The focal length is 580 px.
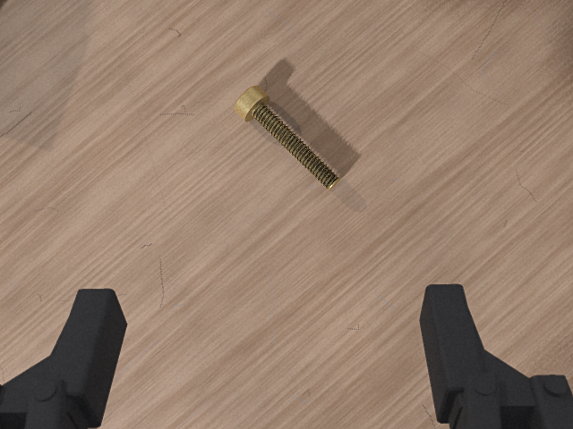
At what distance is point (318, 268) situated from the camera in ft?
0.836

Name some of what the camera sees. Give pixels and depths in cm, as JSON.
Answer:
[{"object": "bolt", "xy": [283, 134], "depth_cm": 25.2}]

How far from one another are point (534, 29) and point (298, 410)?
19.8cm

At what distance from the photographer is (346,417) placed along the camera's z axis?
0.812 feet

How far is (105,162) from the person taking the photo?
268 millimetres

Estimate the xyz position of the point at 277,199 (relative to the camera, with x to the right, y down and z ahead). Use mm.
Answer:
(-4, -7, 260)

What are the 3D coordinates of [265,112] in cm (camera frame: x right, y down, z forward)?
(-0.9, -4.4, 25.3)

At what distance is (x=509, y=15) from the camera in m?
0.258

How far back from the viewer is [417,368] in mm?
247

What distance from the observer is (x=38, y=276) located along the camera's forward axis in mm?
266

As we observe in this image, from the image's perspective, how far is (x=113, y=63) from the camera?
0.895ft

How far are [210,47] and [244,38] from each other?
0.016 meters

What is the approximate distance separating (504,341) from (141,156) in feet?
0.589

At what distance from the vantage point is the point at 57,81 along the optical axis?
0.900 feet

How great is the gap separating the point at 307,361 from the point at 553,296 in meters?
0.109
